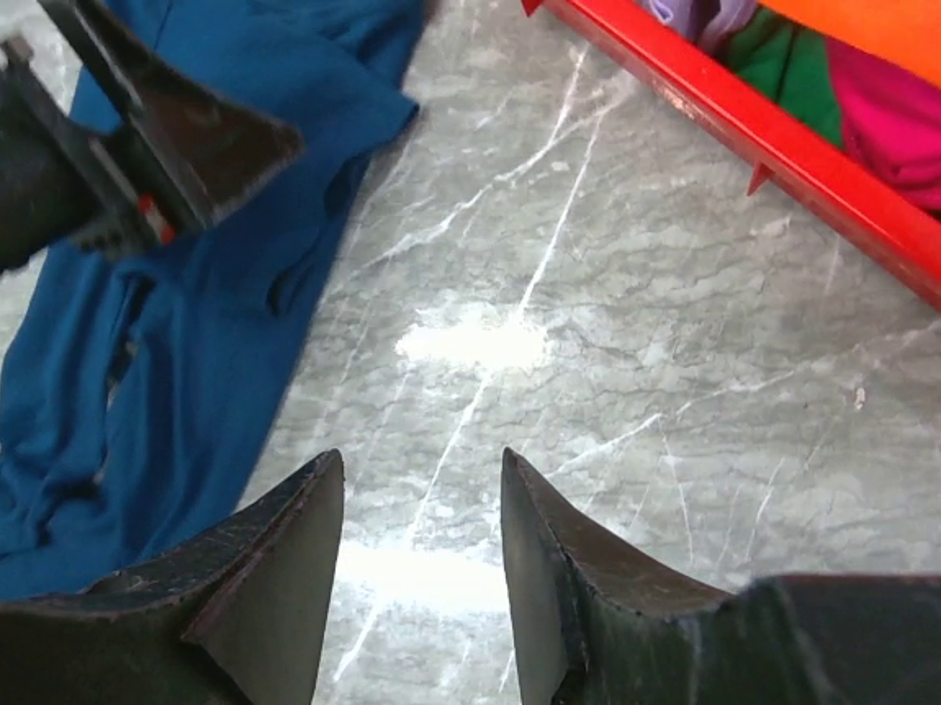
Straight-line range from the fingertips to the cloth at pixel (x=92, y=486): 0.348 m.
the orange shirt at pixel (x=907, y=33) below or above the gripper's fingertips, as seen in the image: Above.
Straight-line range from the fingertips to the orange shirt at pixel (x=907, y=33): 0.193 m.
